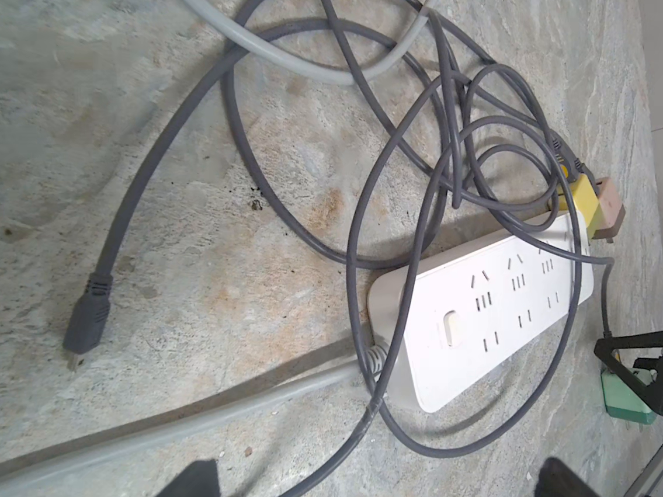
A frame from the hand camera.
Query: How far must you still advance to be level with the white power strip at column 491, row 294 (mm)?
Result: 144 mm
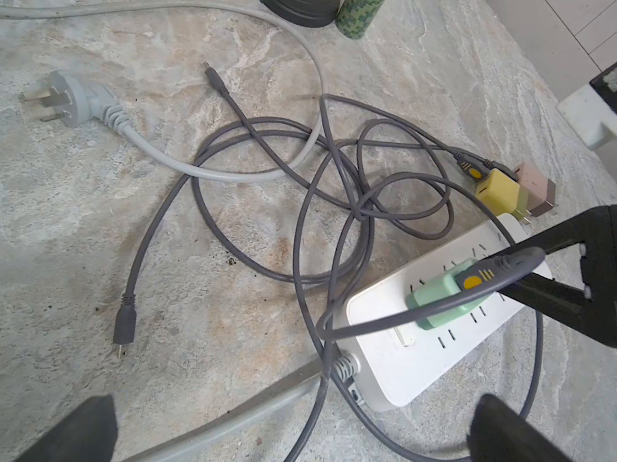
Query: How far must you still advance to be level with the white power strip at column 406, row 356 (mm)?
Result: 117 mm
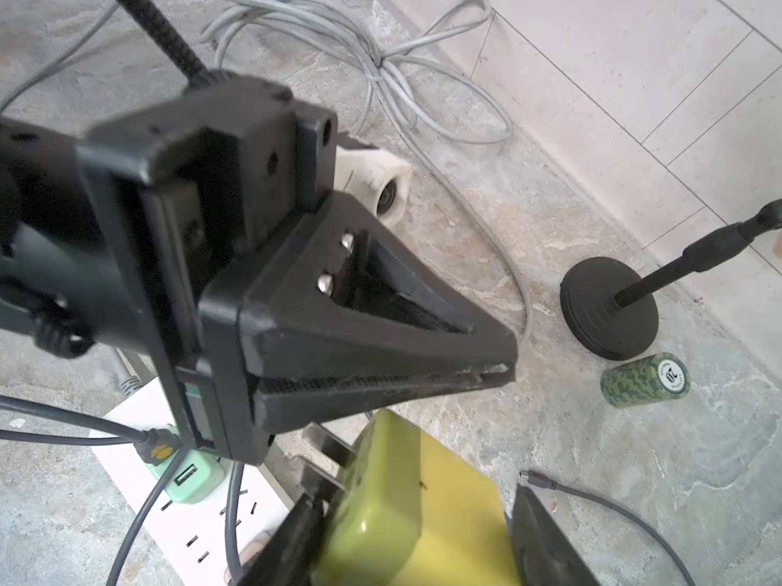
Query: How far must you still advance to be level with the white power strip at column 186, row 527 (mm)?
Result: 92 mm
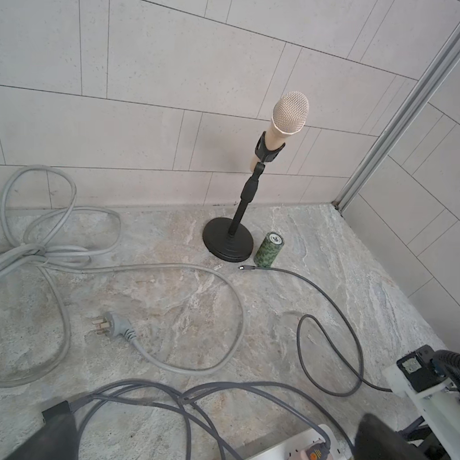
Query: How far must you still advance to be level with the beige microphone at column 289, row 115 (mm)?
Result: 366 mm
